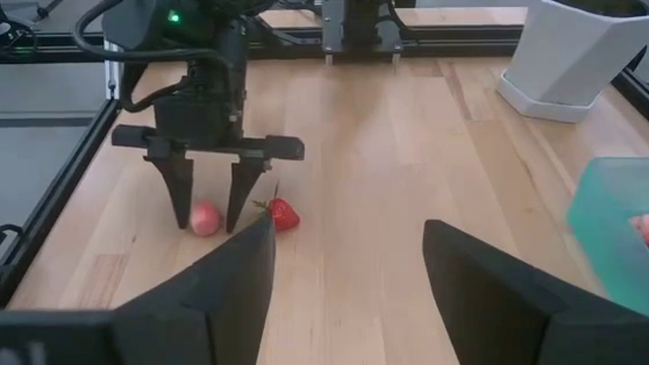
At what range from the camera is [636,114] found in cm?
51.4

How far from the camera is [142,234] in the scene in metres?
0.375

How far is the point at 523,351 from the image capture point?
2.51 inches

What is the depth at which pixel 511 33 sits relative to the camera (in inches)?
25.13

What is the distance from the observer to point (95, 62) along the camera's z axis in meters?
0.594

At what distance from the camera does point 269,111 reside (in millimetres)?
519

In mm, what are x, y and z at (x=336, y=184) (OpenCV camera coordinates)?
(14, 2, 425)

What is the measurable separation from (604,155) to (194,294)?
53.6 cm

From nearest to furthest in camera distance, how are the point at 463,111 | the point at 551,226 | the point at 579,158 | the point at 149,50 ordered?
the point at 149,50 → the point at 551,226 → the point at 579,158 → the point at 463,111

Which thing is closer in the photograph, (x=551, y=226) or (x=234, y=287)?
(x=234, y=287)

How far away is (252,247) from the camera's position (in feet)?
0.288

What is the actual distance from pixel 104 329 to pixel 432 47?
0.650 m

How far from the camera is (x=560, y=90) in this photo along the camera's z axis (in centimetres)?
47.3

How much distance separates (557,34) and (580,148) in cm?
14.0

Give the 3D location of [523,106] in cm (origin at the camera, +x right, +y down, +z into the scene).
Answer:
(26.5, -10.1, 50.6)

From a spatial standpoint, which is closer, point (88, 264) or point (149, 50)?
point (149, 50)

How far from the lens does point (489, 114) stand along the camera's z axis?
0.515 meters

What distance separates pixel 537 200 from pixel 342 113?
25.8 cm

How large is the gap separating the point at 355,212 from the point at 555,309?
13.25 inches

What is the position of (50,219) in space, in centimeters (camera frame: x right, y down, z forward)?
(-28.7, 3.8, 38.5)

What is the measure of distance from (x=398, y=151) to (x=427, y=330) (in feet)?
0.723

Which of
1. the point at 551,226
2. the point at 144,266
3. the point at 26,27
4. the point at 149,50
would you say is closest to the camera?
the point at 149,50
